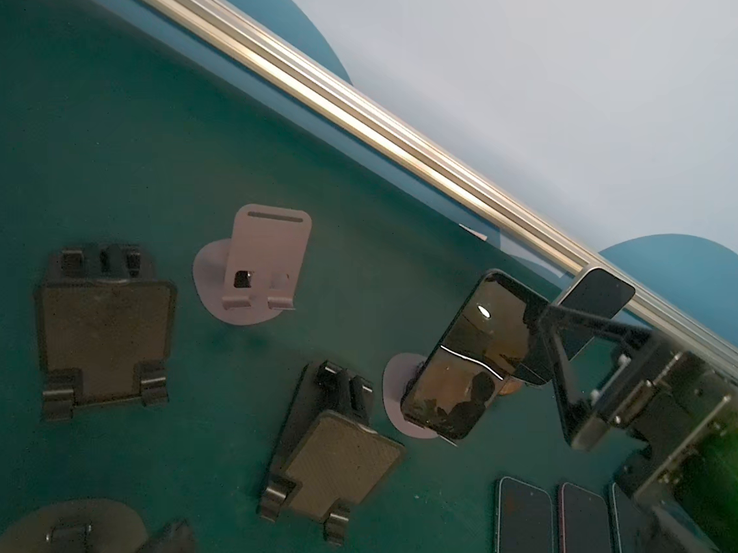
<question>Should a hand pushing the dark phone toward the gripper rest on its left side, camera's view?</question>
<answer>no</answer>
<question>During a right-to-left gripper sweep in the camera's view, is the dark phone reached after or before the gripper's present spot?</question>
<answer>before</answer>
